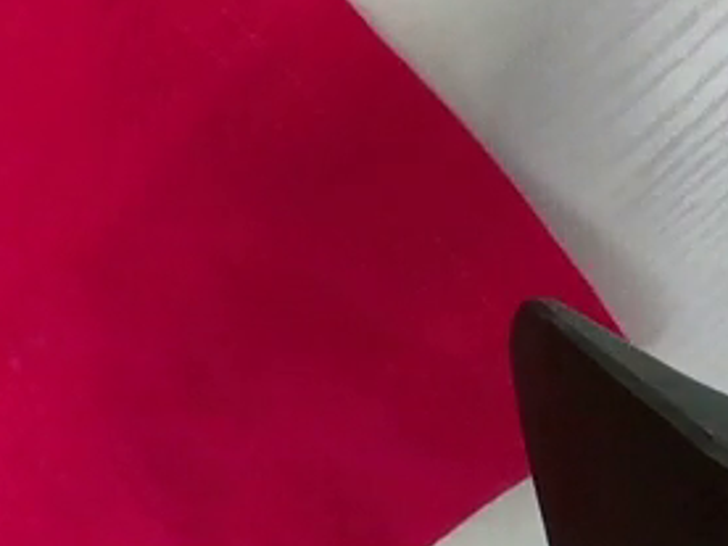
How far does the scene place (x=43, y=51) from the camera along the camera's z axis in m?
0.174

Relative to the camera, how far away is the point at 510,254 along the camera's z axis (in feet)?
0.587

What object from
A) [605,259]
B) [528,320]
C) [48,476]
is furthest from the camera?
[48,476]

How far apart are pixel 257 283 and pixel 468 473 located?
5.1cm

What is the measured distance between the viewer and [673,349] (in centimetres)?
18.3

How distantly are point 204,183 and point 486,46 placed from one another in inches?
2.09

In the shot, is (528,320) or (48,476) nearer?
(528,320)

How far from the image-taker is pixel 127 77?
17.5 centimetres

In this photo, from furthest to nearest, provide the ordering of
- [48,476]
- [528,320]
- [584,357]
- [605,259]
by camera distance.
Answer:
[48,476], [605,259], [528,320], [584,357]

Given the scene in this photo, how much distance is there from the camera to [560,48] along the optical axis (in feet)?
0.553

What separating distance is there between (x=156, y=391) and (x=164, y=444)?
0.035 ft

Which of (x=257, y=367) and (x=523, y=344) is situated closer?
(x=523, y=344)

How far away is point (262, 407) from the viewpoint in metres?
0.190

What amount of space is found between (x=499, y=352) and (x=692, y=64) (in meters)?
0.057

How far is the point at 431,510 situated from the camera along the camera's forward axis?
19.6cm

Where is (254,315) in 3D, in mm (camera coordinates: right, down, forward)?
(-20, 7, 186)

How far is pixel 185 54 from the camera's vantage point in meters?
0.173

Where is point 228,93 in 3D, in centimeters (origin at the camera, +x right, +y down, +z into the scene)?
(-2.3, -3.1, 17.4)

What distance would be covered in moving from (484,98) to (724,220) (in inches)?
1.72

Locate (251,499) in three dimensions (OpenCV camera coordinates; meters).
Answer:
(-0.021, 0.042, 0.197)

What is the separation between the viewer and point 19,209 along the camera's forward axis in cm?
18.4

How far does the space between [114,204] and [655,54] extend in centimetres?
9.4

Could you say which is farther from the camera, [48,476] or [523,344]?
[48,476]
